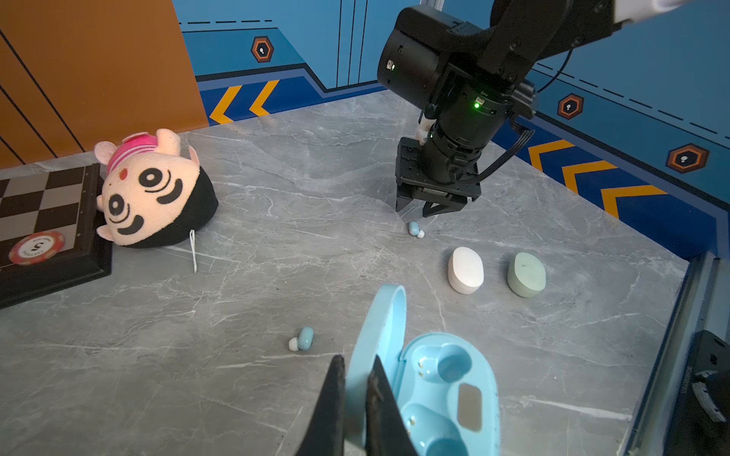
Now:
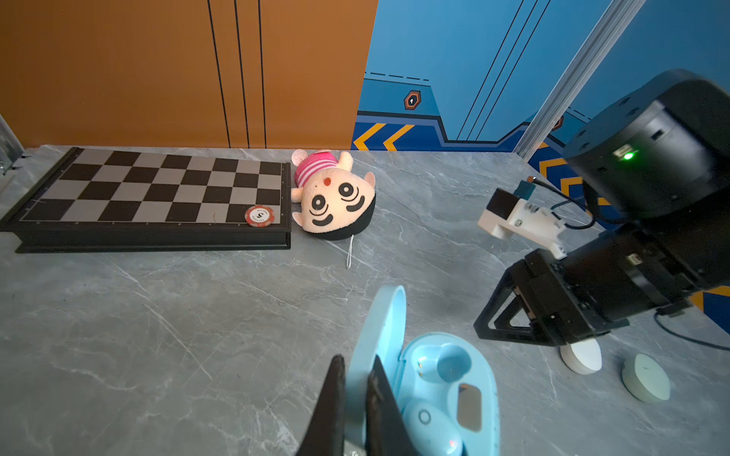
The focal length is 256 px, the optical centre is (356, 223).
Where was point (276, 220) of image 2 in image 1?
[67, 245]
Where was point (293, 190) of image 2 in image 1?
[99, 198]
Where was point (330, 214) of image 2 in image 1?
[137, 216]
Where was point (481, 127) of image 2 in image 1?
[358, 66]
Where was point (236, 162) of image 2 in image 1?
[6, 183]
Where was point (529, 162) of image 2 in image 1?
hidden
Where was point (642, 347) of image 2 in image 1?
[525, 244]
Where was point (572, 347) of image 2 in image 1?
[454, 270]
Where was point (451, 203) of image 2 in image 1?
[333, 157]
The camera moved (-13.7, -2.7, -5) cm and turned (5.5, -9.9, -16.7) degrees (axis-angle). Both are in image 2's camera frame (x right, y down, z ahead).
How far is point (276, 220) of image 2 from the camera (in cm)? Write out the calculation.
Match in image 1: (67, 245)
Lens distortion: small
With the camera's turn undone = (67, 245) rotated by (-5.5, 9.9, 16.7) degrees = (153, 199)
Disparity in x = 153 - 276 = -123 px
Pixels from centre = 153 - 356 = -203 px
Depth = (focal length * move right - pixels from centre * move ahead) / disparity = (256 * (-13.7) - (-203) * (-5)) / (-123) = (-3507.2 - 1015) / (-123) = -4522.2 / (-123) = 36.8 cm
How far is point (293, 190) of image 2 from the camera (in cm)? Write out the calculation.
Match in image 1: (99, 198)
Lens distortion: small
With the camera's turn undone = (99, 198) rotated by (-5.5, 9.9, 16.7) degrees = (189, 168)
Disparity in x = 189 - 293 = -104 px
Pixels from centre = 189 - 356 = -167 px
Depth = (focal length * move right - pixels from centre * move ahead) / disparity = (256 * (-13.7) - (-167) * (-5)) / (-104) = (-3507.2 - 835) / (-104) = -4342.2 / (-104) = 41.8 cm
